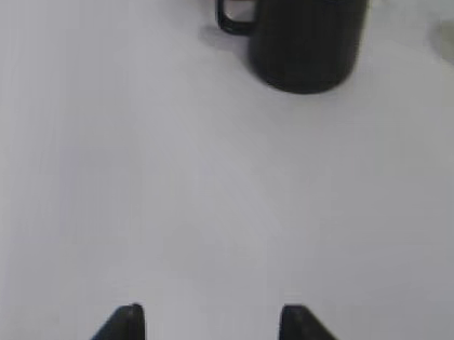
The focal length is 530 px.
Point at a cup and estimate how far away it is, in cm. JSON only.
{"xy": [304, 30], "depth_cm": 38.8}
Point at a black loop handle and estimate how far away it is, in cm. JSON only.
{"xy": [235, 27], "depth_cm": 43.6}
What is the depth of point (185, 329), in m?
0.301
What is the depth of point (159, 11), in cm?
49.5
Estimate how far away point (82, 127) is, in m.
0.399
